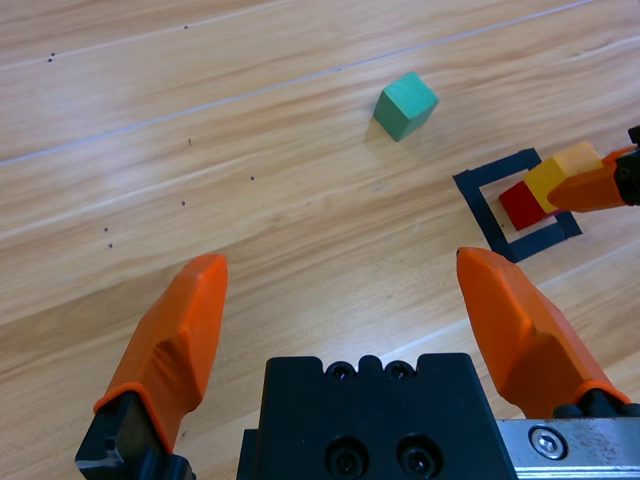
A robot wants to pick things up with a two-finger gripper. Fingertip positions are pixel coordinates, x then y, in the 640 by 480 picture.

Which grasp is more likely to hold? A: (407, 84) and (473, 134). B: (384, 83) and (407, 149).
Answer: B

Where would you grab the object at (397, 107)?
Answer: [[360, 107], [441, 121]]

